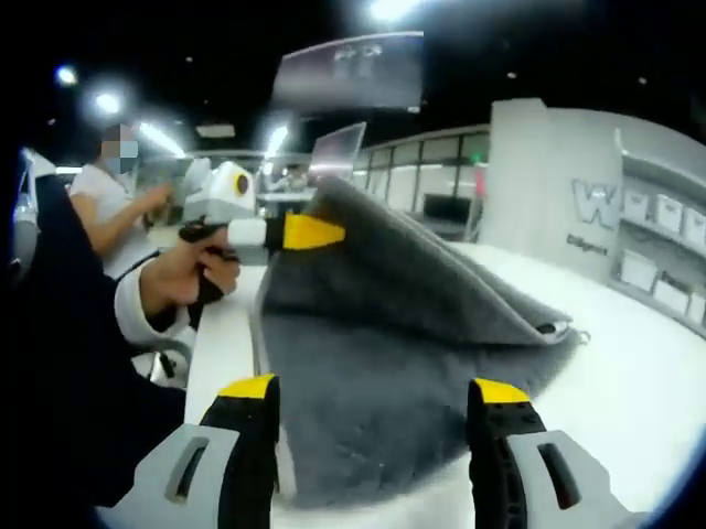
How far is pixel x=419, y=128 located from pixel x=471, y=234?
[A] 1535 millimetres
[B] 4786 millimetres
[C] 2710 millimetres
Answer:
[C] 2710 millimetres
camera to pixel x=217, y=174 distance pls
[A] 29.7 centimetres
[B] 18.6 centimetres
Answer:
[B] 18.6 centimetres
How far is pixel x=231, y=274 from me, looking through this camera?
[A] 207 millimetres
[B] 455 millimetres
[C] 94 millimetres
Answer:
[A] 207 millimetres
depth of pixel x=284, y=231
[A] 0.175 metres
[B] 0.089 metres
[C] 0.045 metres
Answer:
[A] 0.175 metres
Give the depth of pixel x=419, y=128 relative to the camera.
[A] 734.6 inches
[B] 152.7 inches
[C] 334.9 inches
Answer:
[B] 152.7 inches
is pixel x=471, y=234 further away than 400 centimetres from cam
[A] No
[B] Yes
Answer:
[A] No
